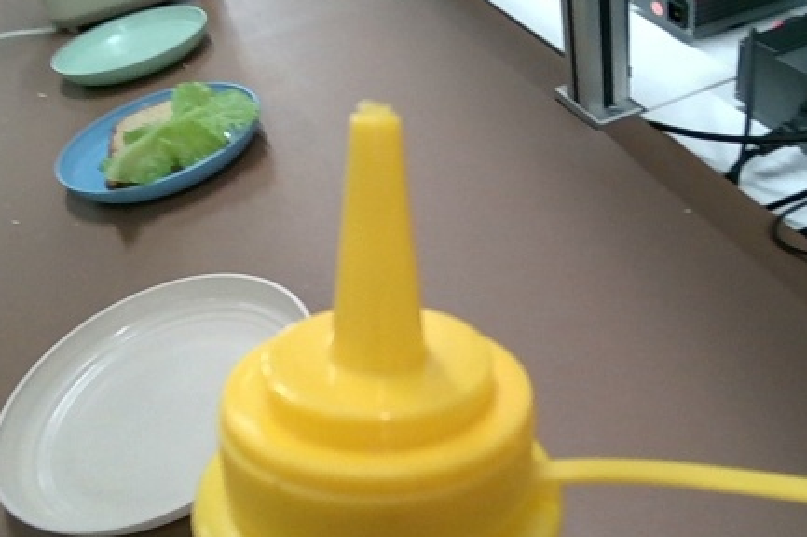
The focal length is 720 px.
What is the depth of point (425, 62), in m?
0.752
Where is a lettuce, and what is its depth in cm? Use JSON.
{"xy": [205, 118], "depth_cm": 63.9}
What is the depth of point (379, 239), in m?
0.082
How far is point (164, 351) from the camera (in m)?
0.478
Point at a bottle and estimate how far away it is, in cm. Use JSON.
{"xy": [375, 515], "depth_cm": 7.8}
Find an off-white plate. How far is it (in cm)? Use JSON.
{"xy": [101, 446], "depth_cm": 42.8}
